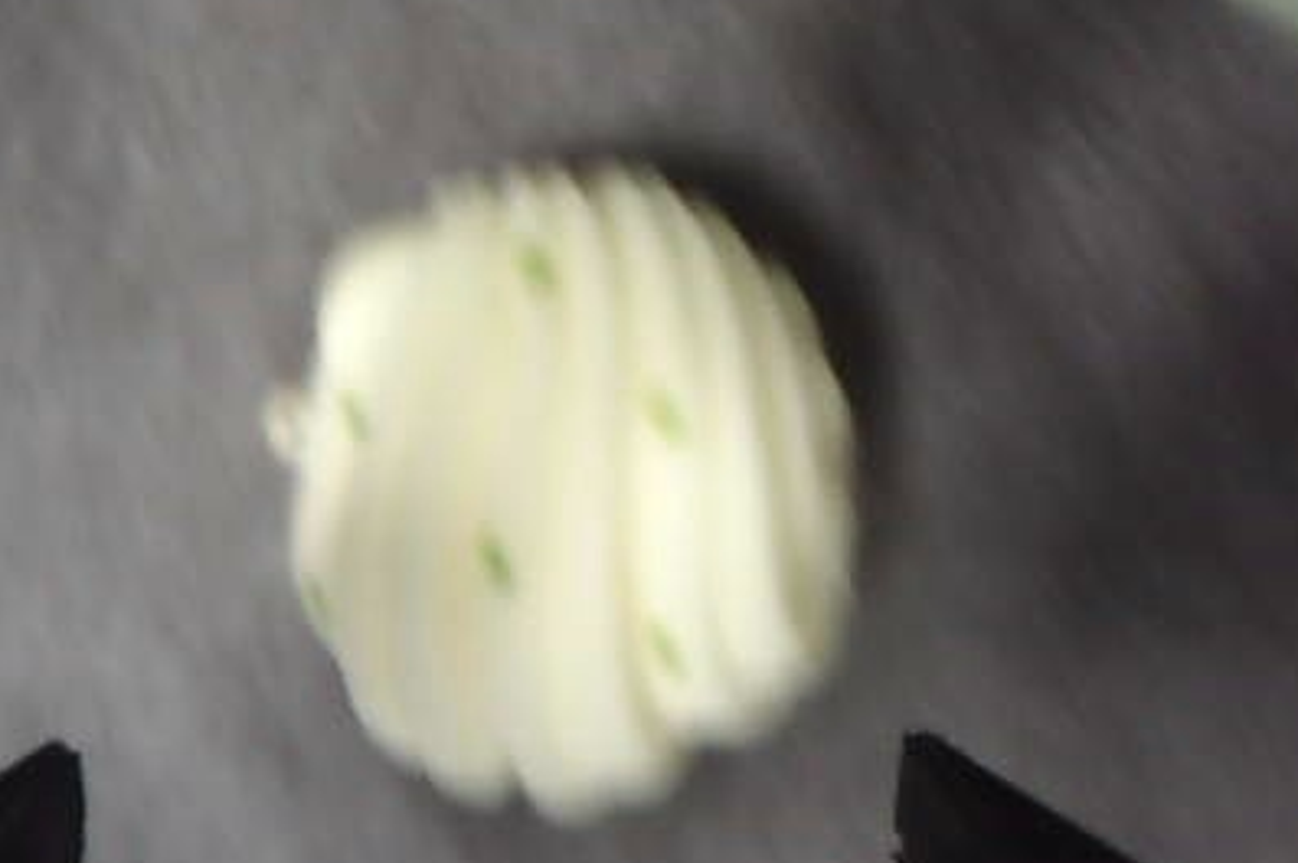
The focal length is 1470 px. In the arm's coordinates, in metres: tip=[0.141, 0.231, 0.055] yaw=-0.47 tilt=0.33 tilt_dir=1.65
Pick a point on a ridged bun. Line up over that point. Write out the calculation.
Ridged bun: pixel (573, 491)
Spot straight below the gripper: (514, 752)
Gap right in the picture ~ 0.005 m
Gap up in the picture ~ 0.024 m
Picture right, in the arm's axes = (cos(yaw), sin(yaw)) = (cos(-0.47), sin(-0.47)) = (0.892, -0.453)
Picture up, in the arm's axes = (-sin(yaw), cos(yaw)) = (0.453, 0.892)
Move = gap right * picture right + gap up * picture up = 0.005 * (0.892, -0.453) + 0.024 * (0.453, 0.892) = (0.015, 0.019) m
Goal = tip + move = (0.141, 0.231) + (0.015, 0.019) = (0.156, 0.250) m
Length of the move = sqrt(0.015**2 + 0.019**2) = 0.024 m
Lined up to begin with (within 0.02 m)? 0.024 >= 0.02, so no
